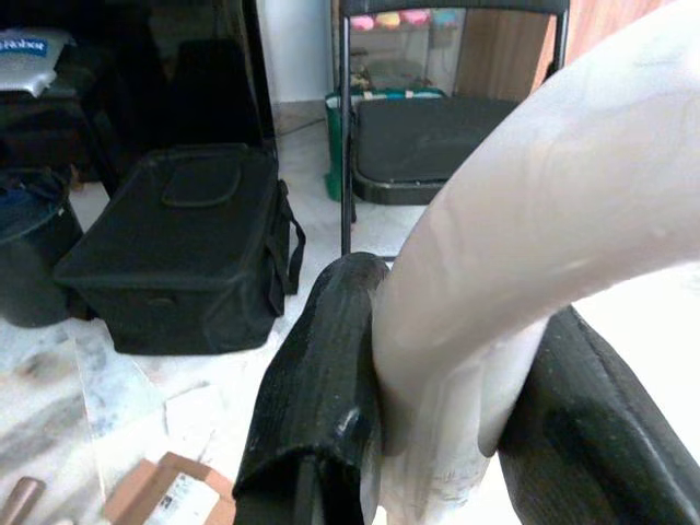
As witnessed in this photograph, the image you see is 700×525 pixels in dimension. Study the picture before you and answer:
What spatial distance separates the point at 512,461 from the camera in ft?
0.22

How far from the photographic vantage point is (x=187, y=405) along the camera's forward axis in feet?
2.73

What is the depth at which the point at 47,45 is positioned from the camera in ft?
2.89

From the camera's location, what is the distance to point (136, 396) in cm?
85.1

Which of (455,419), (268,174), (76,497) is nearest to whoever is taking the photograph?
(455,419)

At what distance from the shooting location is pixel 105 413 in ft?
2.72

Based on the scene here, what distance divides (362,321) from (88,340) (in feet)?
3.45

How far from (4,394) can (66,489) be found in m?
0.26

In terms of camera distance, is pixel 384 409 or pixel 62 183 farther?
pixel 62 183

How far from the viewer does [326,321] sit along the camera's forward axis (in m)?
0.06

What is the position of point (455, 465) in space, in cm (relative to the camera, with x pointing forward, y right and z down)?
(7.1, 1.7, 3.4)

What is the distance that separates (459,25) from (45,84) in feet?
3.21

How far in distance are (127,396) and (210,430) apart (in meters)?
0.19

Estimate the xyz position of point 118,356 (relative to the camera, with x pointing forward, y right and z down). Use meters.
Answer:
(0.913, -0.480, 0.205)

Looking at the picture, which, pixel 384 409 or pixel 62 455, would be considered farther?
pixel 62 455

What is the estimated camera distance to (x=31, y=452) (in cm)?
78.3

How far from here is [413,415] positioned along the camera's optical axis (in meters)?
0.06

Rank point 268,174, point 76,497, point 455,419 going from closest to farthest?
1. point 455,419
2. point 76,497
3. point 268,174

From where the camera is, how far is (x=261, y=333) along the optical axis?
0.92 metres

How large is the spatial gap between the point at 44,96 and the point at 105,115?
11.9 centimetres

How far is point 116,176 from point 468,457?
1118 millimetres

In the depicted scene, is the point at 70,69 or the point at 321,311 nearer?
the point at 321,311

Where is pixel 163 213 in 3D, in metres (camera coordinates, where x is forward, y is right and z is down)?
(0.882, -0.374, -0.087)
